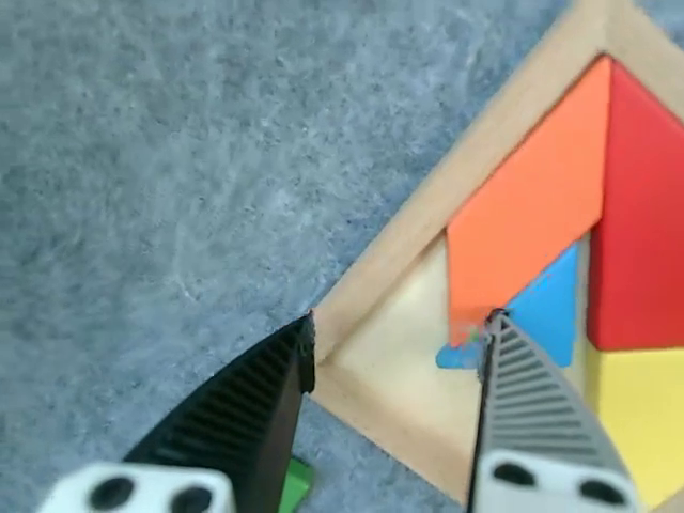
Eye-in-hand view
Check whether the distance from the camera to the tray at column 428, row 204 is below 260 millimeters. Yes.
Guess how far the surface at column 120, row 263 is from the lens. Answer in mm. Its depth is about 134 millimeters.
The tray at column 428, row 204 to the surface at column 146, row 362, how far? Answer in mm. Best guess: 96 millimeters.
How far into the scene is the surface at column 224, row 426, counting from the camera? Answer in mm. About 89 millimeters from the camera.
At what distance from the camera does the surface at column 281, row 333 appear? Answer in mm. Close to 115 millimeters.
